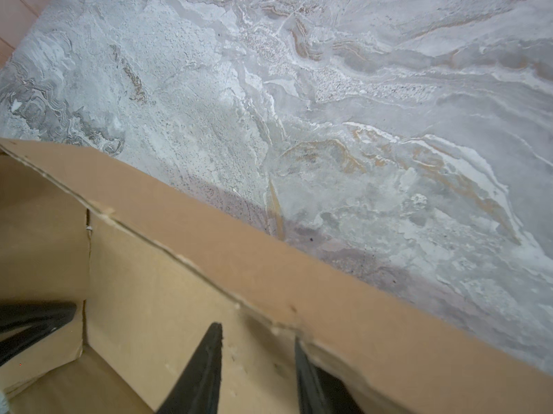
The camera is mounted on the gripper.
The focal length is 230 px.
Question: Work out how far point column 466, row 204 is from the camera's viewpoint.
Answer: 0.162 m.

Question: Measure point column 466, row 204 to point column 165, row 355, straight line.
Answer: 0.224 m.

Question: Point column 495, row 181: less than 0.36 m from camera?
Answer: Yep.

